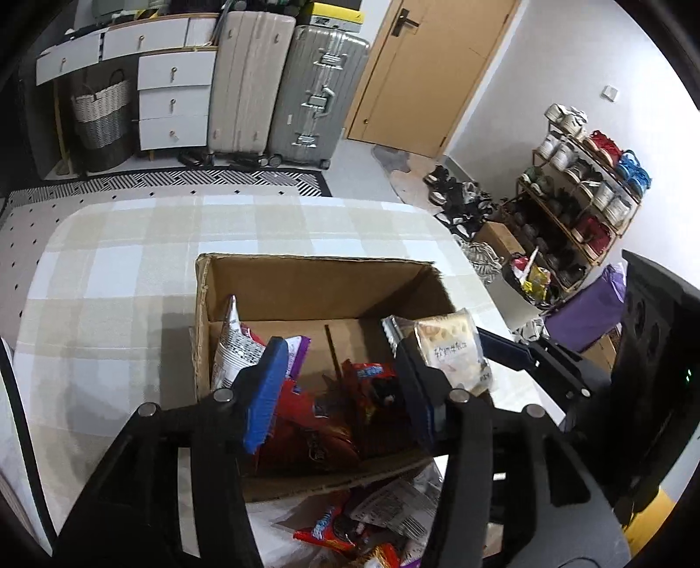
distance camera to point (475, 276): 0.5 m
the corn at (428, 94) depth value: Can't see any corn
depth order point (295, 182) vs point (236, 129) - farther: Point (295, 182)
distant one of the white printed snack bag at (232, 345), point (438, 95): Point (438, 95)
